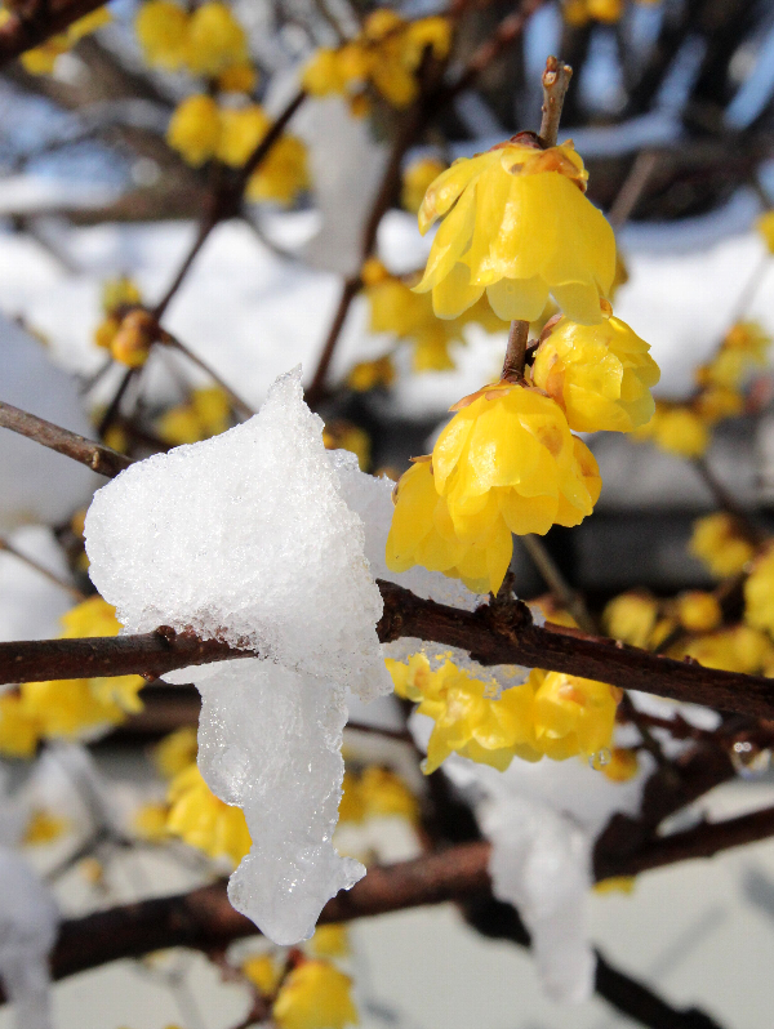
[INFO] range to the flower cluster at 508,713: 0.142 meters
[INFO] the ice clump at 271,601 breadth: 0.029 meters
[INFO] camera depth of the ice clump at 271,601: 0.121 meters
